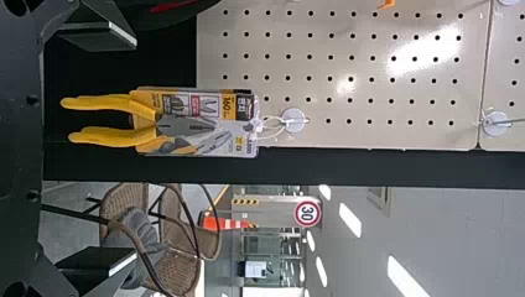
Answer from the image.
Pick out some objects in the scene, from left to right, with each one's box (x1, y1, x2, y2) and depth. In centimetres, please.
1. yellow-handled pliers: [61, 94, 215, 147]; 28.8 cm
2. wicker chair: [100, 183, 220, 296]; 149.4 cm
3. yellow-handled pliers: [157, 131, 233, 155]; 30.1 cm
4. beige pegboard: [197, 0, 489, 150]; 37.2 cm
5. white pegboard hook: [254, 108, 311, 140]; 37.4 cm
6. round speed limit sign: [293, 202, 322, 228]; 469.8 cm
7. beige pegboard: [479, 1, 525, 151]; 37.2 cm
8. white pegboard hook: [480, 111, 525, 137]; 37.3 cm

